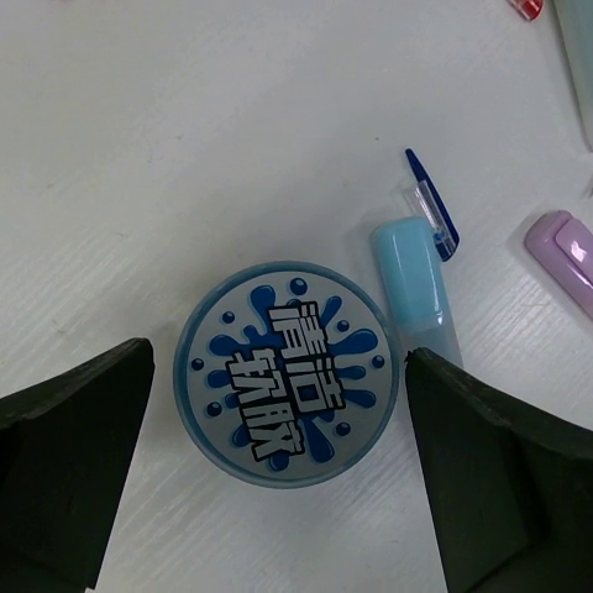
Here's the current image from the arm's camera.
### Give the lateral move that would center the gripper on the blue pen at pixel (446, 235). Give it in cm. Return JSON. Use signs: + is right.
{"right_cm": 7.0}

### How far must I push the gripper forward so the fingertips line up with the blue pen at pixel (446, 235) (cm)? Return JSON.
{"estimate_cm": 7.4}

